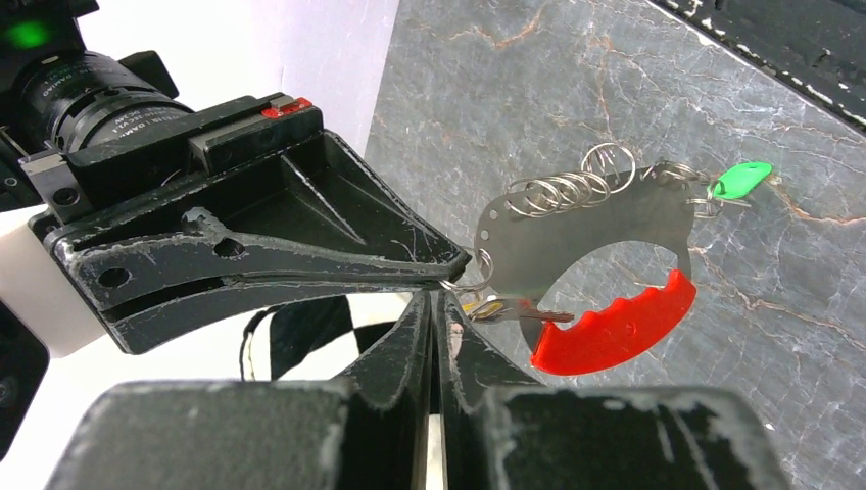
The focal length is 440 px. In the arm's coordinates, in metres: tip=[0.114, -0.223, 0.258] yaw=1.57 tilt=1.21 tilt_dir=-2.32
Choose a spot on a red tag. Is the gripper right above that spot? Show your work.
Red tag: pixel (613, 332)
Going straight down, the gripper lands at: (803, 237)
Error right in the picture: about -0.003 m
Error up in the picture: about -0.031 m
Picture right, in the arm's axes = (cos(yaw), sin(yaw)) = (cos(1.57), sin(1.57)) = (0.001, 1.000)
Picture up, in the arm's axes = (-sin(yaw), cos(yaw)) = (-1.000, 0.001)
Move = error right * picture right + error up * picture up = -0.003 * (0.001, 1.000) + (-0.031) * (-1.000, 0.001) = (0.031, -0.003) m
New position = tip + move = (0.114, -0.223) + (0.031, -0.003) = (0.145, -0.226) m
Distance to move = sqrt(0.031^2 + (-0.003)^2) = 0.031 m
Lined up (within 0.02 m)? 0.031 >= 0.02, so no
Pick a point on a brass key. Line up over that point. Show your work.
Brass key: pixel (506, 308)
Going straight down, the gripper lands at: (803, 237)
Error right in the picture: about -0.010 m
Error up in the picture: about -0.012 m
Picture right, in the arm's axes = (cos(yaw), sin(yaw)) = (cos(1.57), sin(1.57)) = (0.001, 1.000)
Picture up, in the arm's axes = (-sin(yaw), cos(yaw)) = (-1.000, 0.001)
Move = error right * picture right + error up * picture up = -0.010 * (0.001, 1.000) + (-0.012) * (-1.000, 0.001) = (0.012, -0.010) m
New position = tip + move = (0.114, -0.223) + (0.012, -0.010) = (0.126, -0.233) m
Distance to move = sqrt(0.012^2 + (-0.010)^2) = 0.016 m
Lined up before the move (within 0.02 m)? 0.016 < 0.02, so yes
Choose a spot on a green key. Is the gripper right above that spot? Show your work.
Green key: pixel (740, 182)
Going straight down, the gripper lands at: (803, 237)
Error right in the picture: about -0.036 m
Error up in the picture: about 0.032 m
Picture right, in the arm's axes = (cos(yaw), sin(yaw)) = (cos(1.57), sin(1.57)) = (0.001, 1.000)
Picture up, in the arm's axes = (-sin(yaw), cos(yaw)) = (-1.000, 0.001)
Move = error right * picture right + error up * picture up = -0.036 * (0.001, 1.000) + 0.032 * (-1.000, 0.001) = (-0.032, -0.036) m
New position = tip + move = (0.114, -0.223) + (-0.032, -0.036) = (0.082, -0.259) m
Distance to move = sqrt((-0.032)^2 + (-0.036)^2) = 0.048 m
Lined up (within 0.02 m)? 0.048 >= 0.02, so no
